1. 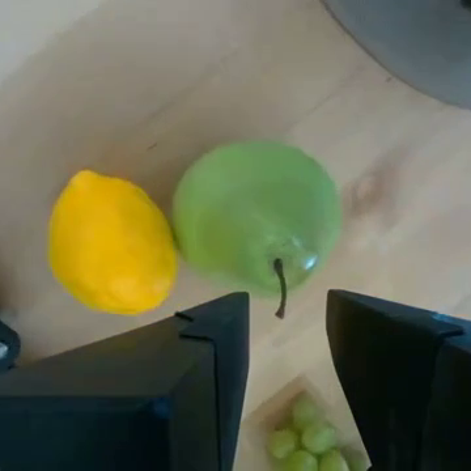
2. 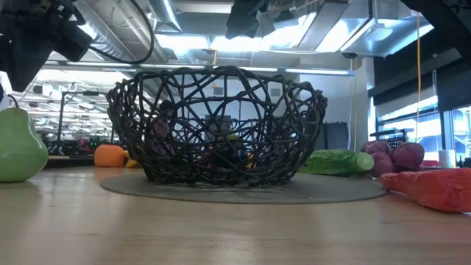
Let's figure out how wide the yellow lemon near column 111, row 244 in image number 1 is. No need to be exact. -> 54 mm
